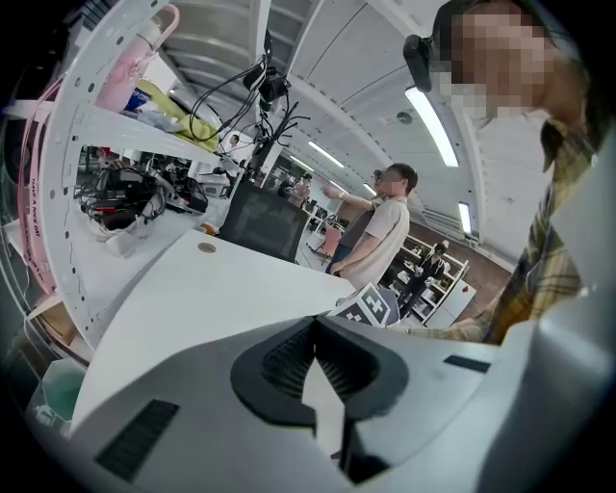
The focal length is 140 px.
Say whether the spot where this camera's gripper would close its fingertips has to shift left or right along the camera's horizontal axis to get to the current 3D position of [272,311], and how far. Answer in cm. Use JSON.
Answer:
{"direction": "left", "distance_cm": 10.3}

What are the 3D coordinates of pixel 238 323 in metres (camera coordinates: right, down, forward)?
(-0.148, 0.161, 0.260)

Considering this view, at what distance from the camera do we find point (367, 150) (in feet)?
9.58

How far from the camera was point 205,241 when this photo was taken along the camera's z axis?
0.43 m

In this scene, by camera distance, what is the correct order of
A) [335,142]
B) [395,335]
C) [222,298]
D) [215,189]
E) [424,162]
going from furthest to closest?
[335,142] → [424,162] → [215,189] → [222,298] → [395,335]

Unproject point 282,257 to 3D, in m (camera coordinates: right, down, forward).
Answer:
(-0.179, 0.081, 0.914)

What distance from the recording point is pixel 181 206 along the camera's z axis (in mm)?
667

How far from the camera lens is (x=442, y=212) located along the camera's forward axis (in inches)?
124.16

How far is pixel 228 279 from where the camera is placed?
353 millimetres

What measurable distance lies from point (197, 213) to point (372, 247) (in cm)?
113.9

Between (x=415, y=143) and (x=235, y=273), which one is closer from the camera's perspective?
(x=235, y=273)

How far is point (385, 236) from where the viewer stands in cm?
88.5

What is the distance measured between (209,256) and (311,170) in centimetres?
491.9

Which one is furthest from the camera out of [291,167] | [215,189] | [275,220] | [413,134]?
[291,167]

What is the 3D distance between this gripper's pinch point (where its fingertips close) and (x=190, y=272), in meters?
0.35

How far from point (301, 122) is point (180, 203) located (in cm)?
386.4

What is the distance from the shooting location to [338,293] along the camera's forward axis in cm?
62.6

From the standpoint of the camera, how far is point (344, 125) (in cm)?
223.3

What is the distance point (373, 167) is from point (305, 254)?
2964 mm

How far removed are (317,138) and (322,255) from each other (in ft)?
10.88

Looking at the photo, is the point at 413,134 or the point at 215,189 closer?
the point at 215,189

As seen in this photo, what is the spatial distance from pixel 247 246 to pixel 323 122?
344.6cm

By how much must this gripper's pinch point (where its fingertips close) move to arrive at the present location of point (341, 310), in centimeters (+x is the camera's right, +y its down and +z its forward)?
(3.9, 4.8, 10.1)

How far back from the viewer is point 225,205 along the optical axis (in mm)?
1323

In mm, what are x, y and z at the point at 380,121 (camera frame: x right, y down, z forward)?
(993, -1748, 1573)

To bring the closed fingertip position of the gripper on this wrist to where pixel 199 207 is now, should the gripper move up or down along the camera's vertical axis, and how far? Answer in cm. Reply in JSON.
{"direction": "up", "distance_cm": 28.6}

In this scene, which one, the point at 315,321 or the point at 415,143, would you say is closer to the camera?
the point at 315,321
